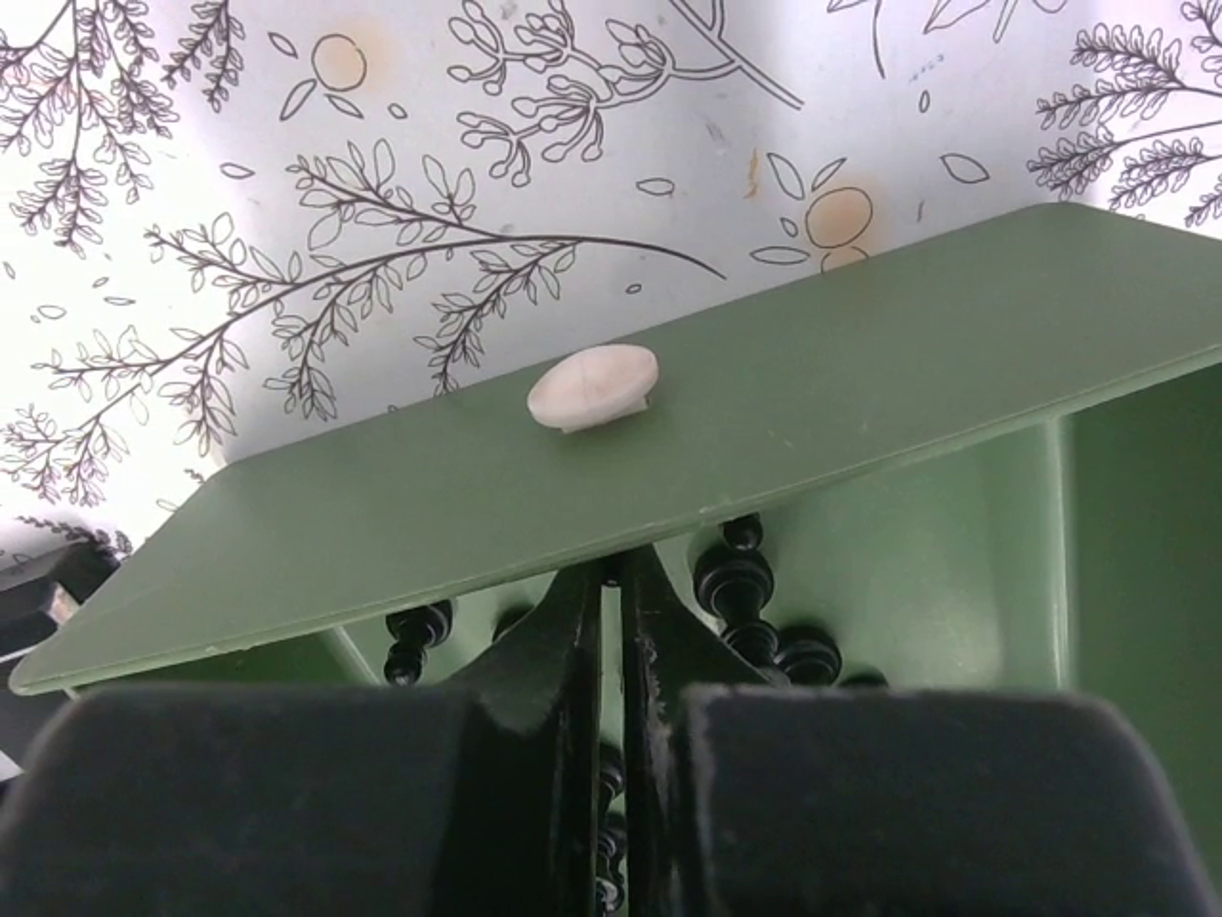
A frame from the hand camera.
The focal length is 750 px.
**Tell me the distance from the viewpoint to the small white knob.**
11.3 centimetres

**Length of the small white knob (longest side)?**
2.1 centimetres

